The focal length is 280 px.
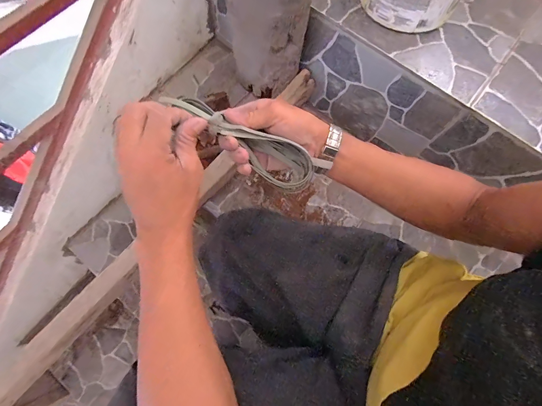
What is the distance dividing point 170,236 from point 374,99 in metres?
0.474

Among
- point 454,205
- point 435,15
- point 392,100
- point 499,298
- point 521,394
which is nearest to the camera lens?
point 521,394

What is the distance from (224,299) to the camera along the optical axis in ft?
1.460

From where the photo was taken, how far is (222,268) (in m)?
0.466

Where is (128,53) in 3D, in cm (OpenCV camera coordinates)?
(-28.8, -30.1, 57.0)

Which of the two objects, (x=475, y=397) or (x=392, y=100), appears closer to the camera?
(x=475, y=397)

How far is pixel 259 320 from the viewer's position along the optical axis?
43.5 centimetres

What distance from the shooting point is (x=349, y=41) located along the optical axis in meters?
0.502

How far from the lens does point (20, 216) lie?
666mm

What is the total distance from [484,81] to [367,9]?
0.230 m

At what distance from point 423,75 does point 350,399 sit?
50.2 centimetres

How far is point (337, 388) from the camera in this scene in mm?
392

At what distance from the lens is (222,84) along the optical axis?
70.1cm

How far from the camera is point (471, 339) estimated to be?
266 millimetres

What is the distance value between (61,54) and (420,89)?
151.7 cm

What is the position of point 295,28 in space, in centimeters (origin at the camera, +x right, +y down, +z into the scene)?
(4.3, -30.4, 49.4)

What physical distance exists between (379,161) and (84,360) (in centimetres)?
108.3

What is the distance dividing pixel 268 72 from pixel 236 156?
0.343 meters

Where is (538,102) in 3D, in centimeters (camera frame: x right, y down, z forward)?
(42.5, -15.9, 45.0)

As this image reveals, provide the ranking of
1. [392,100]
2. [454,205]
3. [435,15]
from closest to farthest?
[454,205] → [435,15] → [392,100]

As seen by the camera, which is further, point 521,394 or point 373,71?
point 373,71

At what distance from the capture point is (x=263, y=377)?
1.265 ft

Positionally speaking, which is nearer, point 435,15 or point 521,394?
point 521,394
